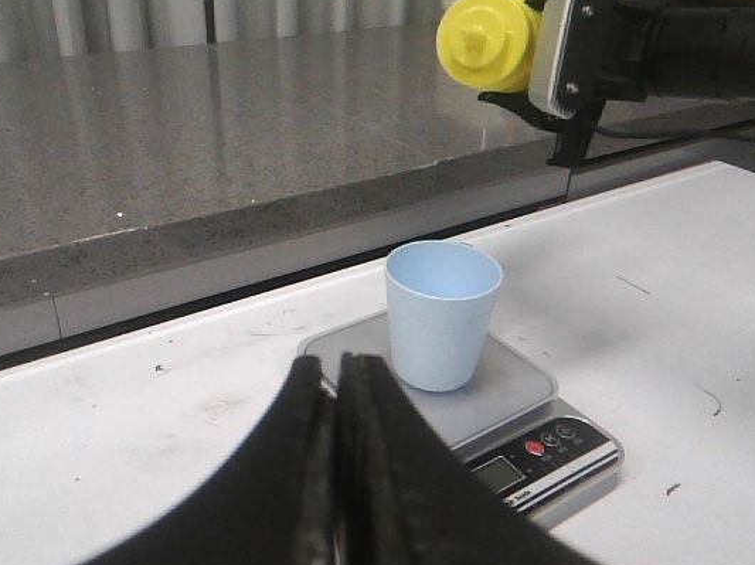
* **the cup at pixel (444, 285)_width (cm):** 6
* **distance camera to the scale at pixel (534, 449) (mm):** 448
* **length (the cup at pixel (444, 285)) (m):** 0.10
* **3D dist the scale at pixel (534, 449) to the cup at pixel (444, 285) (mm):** 121
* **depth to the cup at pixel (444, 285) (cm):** 48
